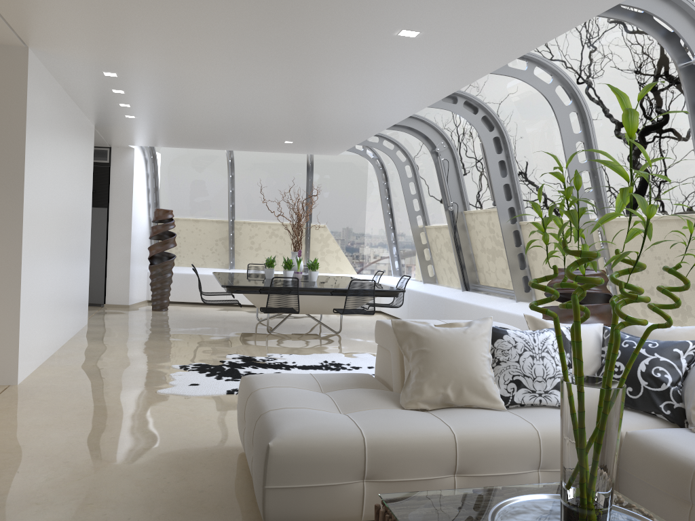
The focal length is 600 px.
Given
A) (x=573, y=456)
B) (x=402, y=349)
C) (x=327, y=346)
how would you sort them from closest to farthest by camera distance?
(x=573, y=456) < (x=402, y=349) < (x=327, y=346)

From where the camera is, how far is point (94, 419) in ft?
14.3

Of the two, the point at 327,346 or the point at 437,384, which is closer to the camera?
the point at 437,384

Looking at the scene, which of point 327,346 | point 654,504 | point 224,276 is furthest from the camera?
point 224,276

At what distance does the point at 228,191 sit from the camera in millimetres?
11698

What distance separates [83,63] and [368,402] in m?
4.25

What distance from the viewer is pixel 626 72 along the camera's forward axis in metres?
5.22

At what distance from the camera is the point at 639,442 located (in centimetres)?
302

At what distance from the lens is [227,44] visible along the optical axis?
15.8ft

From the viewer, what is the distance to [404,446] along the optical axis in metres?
2.83

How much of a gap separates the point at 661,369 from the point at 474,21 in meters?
2.51

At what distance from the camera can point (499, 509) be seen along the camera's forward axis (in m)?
2.17

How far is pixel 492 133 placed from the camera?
24.3 feet

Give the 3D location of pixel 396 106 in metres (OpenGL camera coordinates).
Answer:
(0.54, 1.71, -6.65)

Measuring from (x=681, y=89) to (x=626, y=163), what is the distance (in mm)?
922

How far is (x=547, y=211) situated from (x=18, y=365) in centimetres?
567

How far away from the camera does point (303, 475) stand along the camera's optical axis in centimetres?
269

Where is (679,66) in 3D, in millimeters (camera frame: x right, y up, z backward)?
(2425, 1419, -4393)

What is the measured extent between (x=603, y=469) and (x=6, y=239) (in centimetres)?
501

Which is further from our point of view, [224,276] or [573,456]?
[224,276]

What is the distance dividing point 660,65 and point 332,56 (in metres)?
2.66

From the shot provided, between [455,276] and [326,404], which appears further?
[455,276]

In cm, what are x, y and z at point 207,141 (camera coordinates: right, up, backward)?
(-226, 192, -970)
